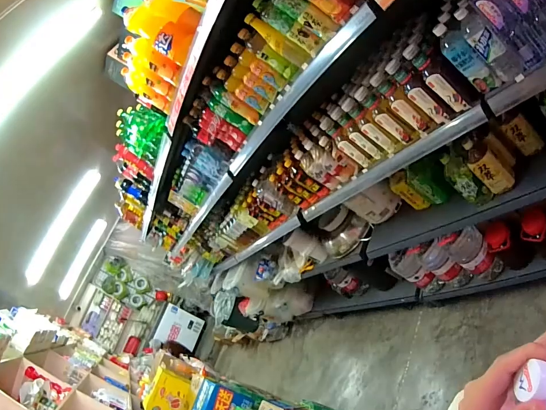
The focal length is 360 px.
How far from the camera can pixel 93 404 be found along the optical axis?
1.685 meters

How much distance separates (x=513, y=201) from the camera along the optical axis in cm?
97.2

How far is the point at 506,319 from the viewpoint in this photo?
122.8 cm

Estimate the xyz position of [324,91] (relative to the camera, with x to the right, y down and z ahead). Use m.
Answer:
(0.185, -0.437, 1.308)

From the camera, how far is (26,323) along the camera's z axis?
1718 millimetres

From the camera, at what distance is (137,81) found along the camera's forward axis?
4.026ft

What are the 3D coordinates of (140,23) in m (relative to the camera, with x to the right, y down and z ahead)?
(-0.469, -0.607, 1.034)

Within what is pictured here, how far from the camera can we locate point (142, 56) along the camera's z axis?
1103 millimetres

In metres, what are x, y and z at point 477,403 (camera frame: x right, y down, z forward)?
(0.138, 0.141, 0.190)

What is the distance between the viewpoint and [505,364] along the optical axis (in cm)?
18.5

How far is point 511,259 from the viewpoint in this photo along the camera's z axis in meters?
1.144

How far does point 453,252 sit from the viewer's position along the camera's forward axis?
4.278 ft
